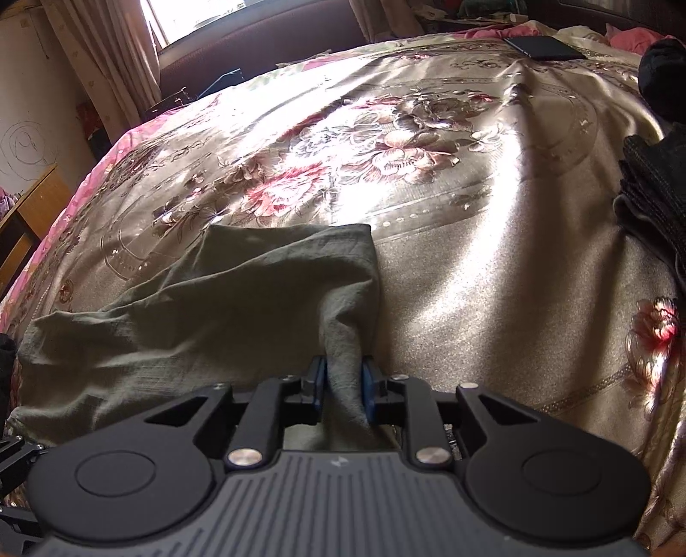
Question: Estimate the distance between the camera and the surface at (281, 210). Roughly is fine.
Answer: 11 inches

Question: I'd like to know the distance between the surface at (481, 76) and the surface at (260, 201). Roughly is fine.
Answer: 16 inches

Question: Quick one: depth of the surface at (481, 76)? Roughly is fine.
Answer: 15 inches

Question: Calculate the distance from the surface at (99, 187) to the surface at (281, 210). Roughly is fine.
Answer: 30 inches

Question: Check whether the surface at (260, 201) lies at a greater depth than the surface at (127, 404). True or false?
Answer: true

Question: Which is nearer in depth, the surface at (261, 426) or the surface at (107, 511)?
Answer: the surface at (107, 511)

